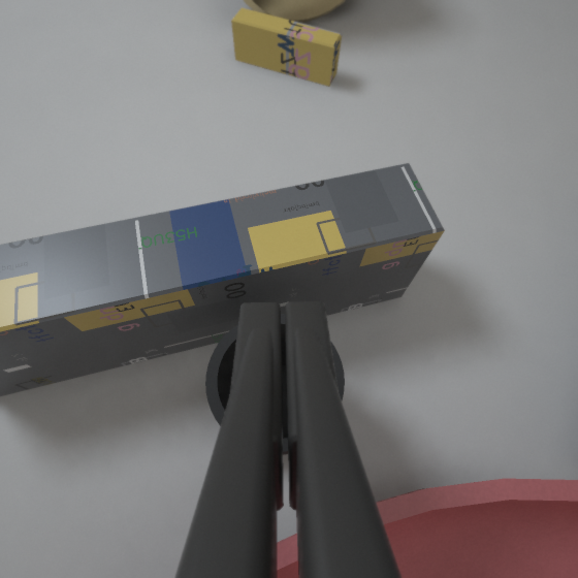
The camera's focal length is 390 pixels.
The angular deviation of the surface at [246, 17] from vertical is 88°.
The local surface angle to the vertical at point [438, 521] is 36°.
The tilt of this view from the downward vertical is 26°.
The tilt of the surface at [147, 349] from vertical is 0°.
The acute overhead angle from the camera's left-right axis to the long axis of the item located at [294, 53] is 22°.
